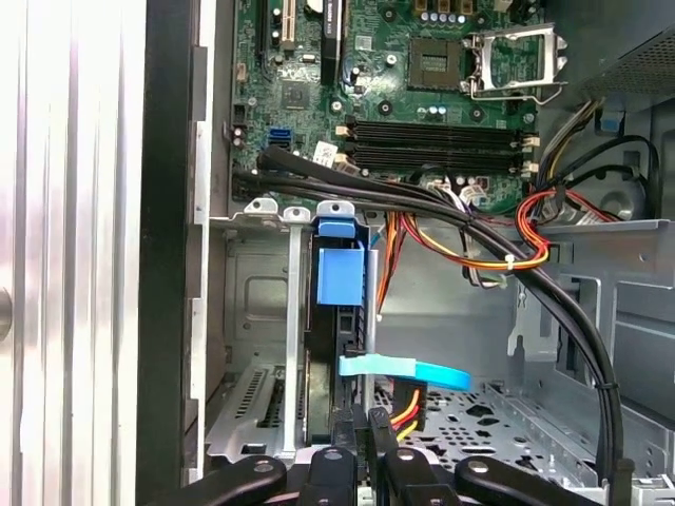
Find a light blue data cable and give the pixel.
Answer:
[406, 369]

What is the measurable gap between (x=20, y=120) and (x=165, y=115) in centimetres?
25.1

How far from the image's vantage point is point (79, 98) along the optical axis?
33.5cm

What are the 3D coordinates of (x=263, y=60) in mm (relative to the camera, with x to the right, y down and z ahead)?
(-56, -149, 314)

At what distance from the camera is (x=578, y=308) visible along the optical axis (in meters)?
0.240

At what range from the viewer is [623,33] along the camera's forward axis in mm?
255

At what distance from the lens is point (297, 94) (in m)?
0.327

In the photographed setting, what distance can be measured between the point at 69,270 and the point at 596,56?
428mm

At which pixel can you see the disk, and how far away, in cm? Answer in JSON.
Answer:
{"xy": [322, 358], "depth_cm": 19.8}

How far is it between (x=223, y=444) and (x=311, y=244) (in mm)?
108

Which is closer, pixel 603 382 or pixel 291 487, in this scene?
pixel 291 487

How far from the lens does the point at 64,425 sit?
1.128 ft

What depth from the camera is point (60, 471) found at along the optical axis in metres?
0.345

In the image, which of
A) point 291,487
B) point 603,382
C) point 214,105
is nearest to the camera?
point 291,487

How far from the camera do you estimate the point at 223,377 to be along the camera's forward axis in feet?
1.057

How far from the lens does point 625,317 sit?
235 mm

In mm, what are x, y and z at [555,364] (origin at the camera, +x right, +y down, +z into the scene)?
(162, 79, 308)

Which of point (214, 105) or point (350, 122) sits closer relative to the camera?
point (214, 105)

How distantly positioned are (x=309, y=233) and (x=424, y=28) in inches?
9.09
